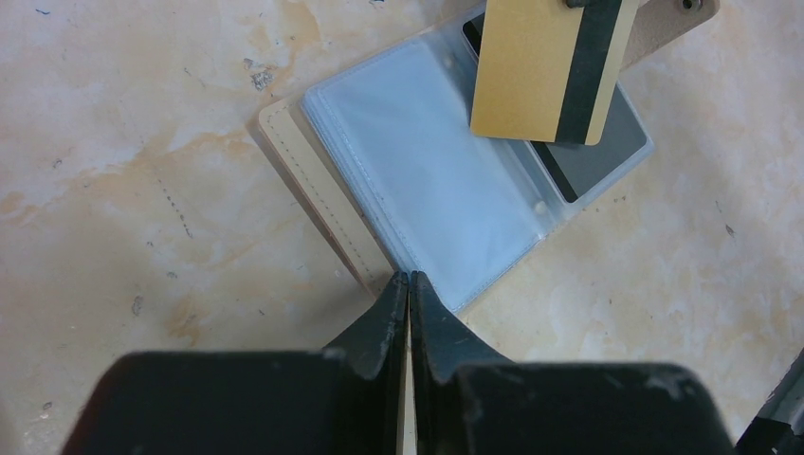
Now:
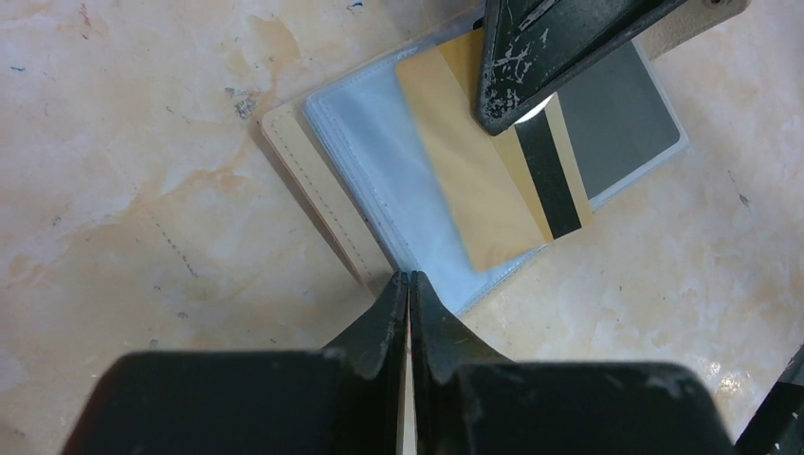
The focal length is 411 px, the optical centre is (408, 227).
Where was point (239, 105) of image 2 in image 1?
[255, 76]
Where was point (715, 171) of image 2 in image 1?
[704, 199]
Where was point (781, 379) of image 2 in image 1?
[761, 414]
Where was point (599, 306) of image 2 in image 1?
[589, 317]
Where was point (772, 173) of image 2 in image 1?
[756, 209]
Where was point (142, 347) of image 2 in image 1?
[127, 303]
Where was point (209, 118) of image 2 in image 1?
[224, 85]
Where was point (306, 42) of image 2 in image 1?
[327, 27]
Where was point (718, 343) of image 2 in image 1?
[701, 368]
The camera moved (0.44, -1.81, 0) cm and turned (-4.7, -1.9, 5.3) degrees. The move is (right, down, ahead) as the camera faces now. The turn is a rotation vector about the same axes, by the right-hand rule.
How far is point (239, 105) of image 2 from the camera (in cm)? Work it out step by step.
Match in image 1: (255, 76)
Lens distortion: small
Without the rotation = (255, 76) rotated by (4.7, 1.9, -5.3) degrees = (251, 53)
Parallax in y = 53 - 105 = -52 px
Pixels from centre = 53 - 227 = -174 px
Depth = (focal length * move down - pixels from centre * move ahead) / parallax = (411 * (-1.81) - (-174) * 0) / (-52) = (-743.91 - 0) / (-52) = -743.91 / (-52) = 14.3 cm
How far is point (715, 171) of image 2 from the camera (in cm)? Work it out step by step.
Match in image 1: (704, 199)
Lens distortion: small
Without the rotation = (704, 199) rotated by (4.7, 1.9, -5.3) degrees = (723, 135)
Parallax in y = 135 - 171 = -36 px
Pixels from centre = 135 - 227 = -92 px
Depth = (focal length * move down - pixels from centre * move ahead) / parallax = (411 * (-1.81) - (-92) * 0) / (-36) = (-743.91 - 0) / (-36) = -743.91 / (-36) = 20.7 cm
